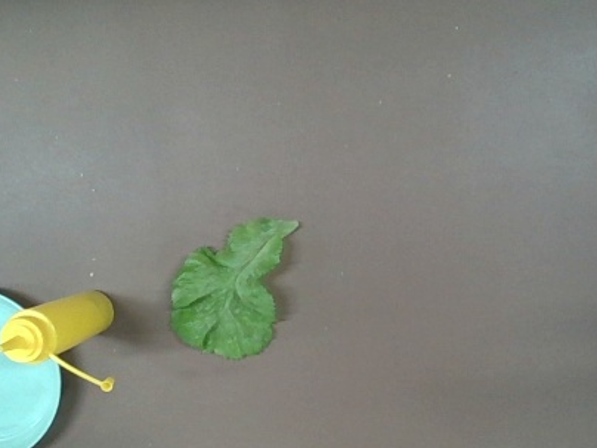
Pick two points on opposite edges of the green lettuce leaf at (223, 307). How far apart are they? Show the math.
Real size ≈ 14.1 cm
Edges: (213, 353), (242, 223)
Size in pixels = sqrt((242 - 213)^2 + (353 - 223)^2) = 133 px
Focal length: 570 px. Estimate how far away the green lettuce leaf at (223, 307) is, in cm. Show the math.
Distance from the camera = focal length * real size / size in pixels = 570 * 14.1 / 133 = 60.4 cm
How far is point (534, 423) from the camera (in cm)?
60.9
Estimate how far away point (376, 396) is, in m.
0.615
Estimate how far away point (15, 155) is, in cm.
60.4
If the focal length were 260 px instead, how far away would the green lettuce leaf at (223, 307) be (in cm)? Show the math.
Distance from the camera = focal length * real size / size in pixels = 260 * 14.1 / 133 = 27.6 cm
